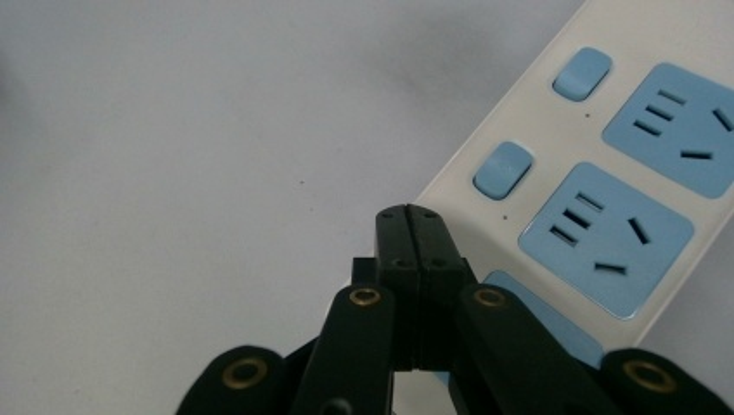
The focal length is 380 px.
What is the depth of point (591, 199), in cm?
10.7
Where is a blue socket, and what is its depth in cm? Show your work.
Location: (606, 239)
Edge pixels: (571, 286), (637, 190)
Size in pixels = sqrt((637 - 571)^2 + (286 - 190)^2) = 116 px
Real size ≈ 3.4 cm
Depth = focal length * real size / size in pixels = 380 * 3.4 / 116 = 11.1 cm
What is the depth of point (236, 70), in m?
0.190
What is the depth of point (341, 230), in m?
0.151
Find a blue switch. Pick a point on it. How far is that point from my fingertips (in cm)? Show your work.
Where the fingertips would meet: pixel (396, 229), depth ≈ 11.2 cm
Blue switch: pixel (502, 170), depth ≈ 11.5 cm
Ahead = object depth - fingertip depth = 11.5 - 11.2 = 0.3 cm
Right of the fingertips ≈ 3.3 cm
Down from the fingertips ≈ -1.8 cm
Total distance = sqrt(ahead^2 + right^2 + down^2) = sqrt(0.3^2 + 3.3^2 + (-1.8)^2) = 3.8 cm
